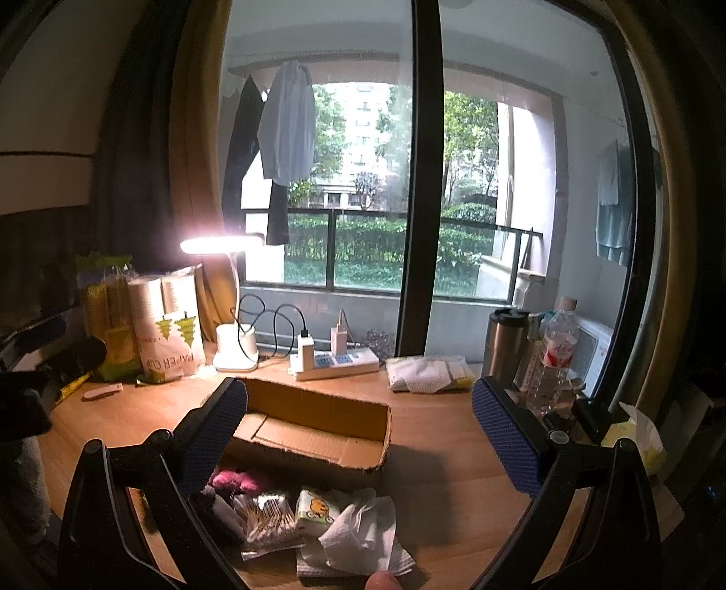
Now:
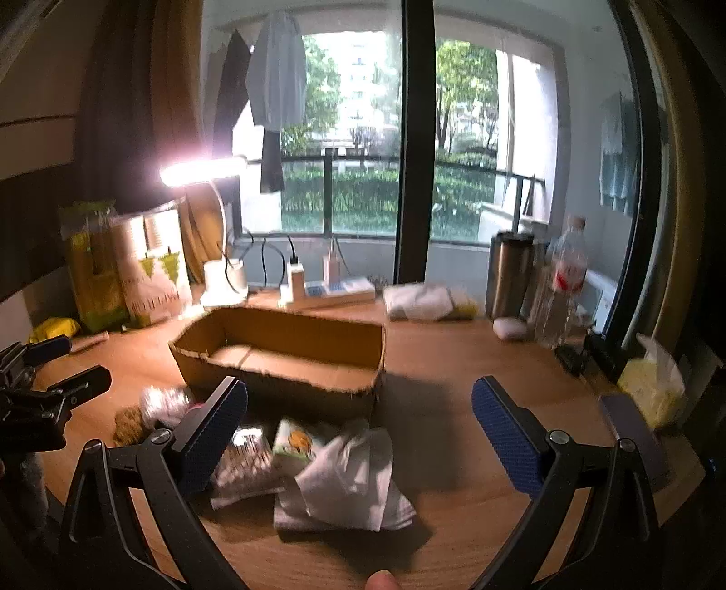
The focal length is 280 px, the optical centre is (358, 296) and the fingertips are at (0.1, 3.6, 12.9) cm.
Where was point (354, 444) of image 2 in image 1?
[364, 510]
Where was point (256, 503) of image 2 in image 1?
[281, 556]
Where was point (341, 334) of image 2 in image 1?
[350, 411]
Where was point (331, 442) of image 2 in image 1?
[346, 509]
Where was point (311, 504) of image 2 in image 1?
[331, 558]
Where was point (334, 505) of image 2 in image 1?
[349, 558]
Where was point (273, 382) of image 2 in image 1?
[294, 457]
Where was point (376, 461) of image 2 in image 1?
[382, 522]
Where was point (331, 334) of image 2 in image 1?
[340, 411]
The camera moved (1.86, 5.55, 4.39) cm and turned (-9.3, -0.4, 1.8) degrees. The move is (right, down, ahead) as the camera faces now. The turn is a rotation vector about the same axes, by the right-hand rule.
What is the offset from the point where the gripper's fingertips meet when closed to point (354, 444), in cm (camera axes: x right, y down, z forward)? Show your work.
Match in image 1: (364, 510)
Lens distortion: too large to triangulate
Depth by eye ≈ 22.6 cm
Right of the camera ≈ -0.4 cm
Down from the camera ≈ 13.3 cm
Offset = (right, down, depth) - fingertips = (-0.4, 13.3, 22.6) - (0.1, 3.6, 12.9) = (-0.5, 9.7, 9.7) cm
Between the fingers? no
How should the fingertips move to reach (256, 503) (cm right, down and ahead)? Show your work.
Match in image 1: (281, 556)
Lens distortion: noticeable, but triangulation still works here
With the camera's turn undone = (281, 556) rotated by (9.3, 0.4, -1.8) degrees = (299, 483)
Parallax in x = 299 - 256 = 43 px
Pixels from centre = 299 - 358 = -59 px
Depth = (focal length · move right - pixels from centre · move ahead) / parallax = (280 · 1.86 - (-59) · 4.39) / 43 = (520.8 - (-259.01)) / 43 = 779.81 / 43 = 18.1 cm
Right of the camera ≈ -8.8 cm
Down from the camera ≈ 17.9 cm
Offset = (right, down, depth) - fingertips = (-8.8, 17.9, 18.1) - (0.1, 3.6, 12.9) = (-8.9, 14.3, 5.2) cm
Between the fingers? no
